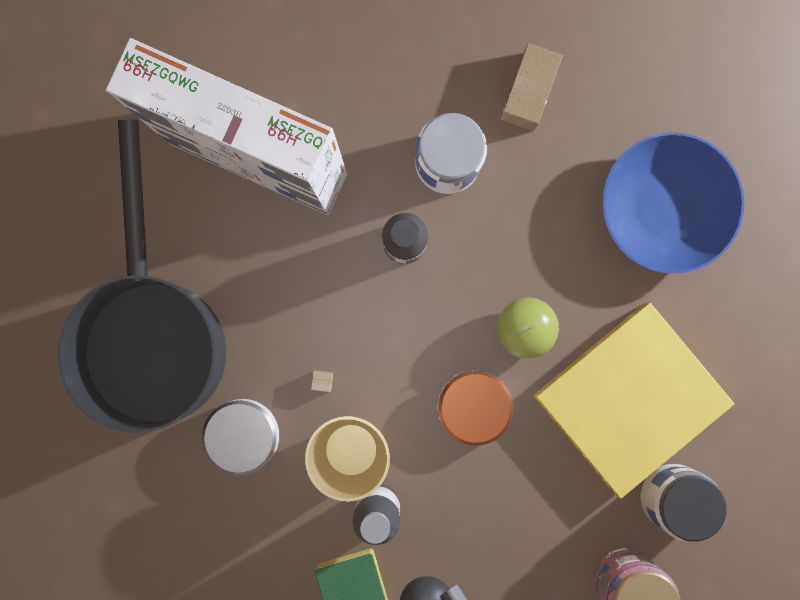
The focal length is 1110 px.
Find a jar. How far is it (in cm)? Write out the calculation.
Location: (450, 153)
Edge pixels: (416, 153), (485, 153)
Size in pixels = 485 - 416 = 69 px
Real size ≈ 7.4 cm
Depth = focal length × real size / size in pixels = 1110 × 7.4 / 69 = 119.0 cm
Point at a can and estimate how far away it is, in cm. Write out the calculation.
Location: (240, 437)
Edge pixels: (212, 464), (267, 409)
Size in pixels = √((267 - 212)² + (464 - 409)²) = 78 px
Real size ≈ 8.7 cm
Depth = focal length × real size / size in pixels = 1110 × 8.7 / 78 = 123.8 cm
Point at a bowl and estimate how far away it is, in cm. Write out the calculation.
Location: (673, 202)
Edge pixels: (624, 152), (723, 252)
Size in pixels = √((723 - 624)² + (252 - 152)²) = 141 px
Real size ≈ 15.9 cm
Depth = focal length × real size / size in pixels = 1110 × 15.9 / 141 = 125.2 cm
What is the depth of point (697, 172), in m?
1.289
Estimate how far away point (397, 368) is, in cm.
129.4
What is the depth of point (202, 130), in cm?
101.4
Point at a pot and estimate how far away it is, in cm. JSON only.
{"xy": [139, 333], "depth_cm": 129.1}
